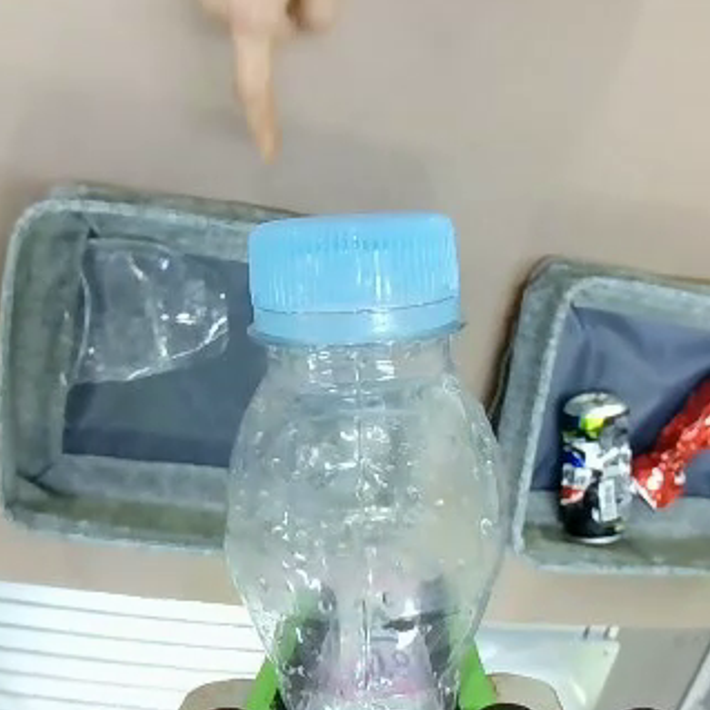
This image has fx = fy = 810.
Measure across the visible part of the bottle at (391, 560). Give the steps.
True span ≈ 3.9 cm
Endpoints: (225, 550), (498, 568)
Span in pixels = √((498 - 225)² + (568 - 550)²) = 274 px
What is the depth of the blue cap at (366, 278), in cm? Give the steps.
True span ≈ 2.8 cm
Endpoints: (250, 283), (457, 275)
Span in pixels = √((457 - 250)² + (283 - 275)²) = 207 px
Distance from the camera = focal length × true span / span in pixels = 810 × 2.8 / 207 = 11.0 cm
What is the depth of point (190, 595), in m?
0.638
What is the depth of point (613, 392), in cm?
63.8
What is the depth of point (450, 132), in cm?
55.1
